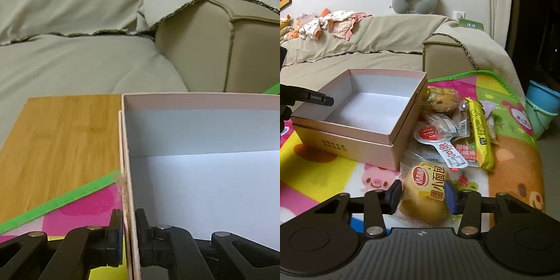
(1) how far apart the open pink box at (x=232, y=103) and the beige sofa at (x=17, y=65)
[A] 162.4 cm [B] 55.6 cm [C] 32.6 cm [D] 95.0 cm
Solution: [B]
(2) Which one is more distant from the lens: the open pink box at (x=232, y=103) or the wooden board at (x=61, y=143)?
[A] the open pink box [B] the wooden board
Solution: [B]
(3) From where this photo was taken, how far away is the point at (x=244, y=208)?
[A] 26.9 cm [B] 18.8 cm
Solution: [B]
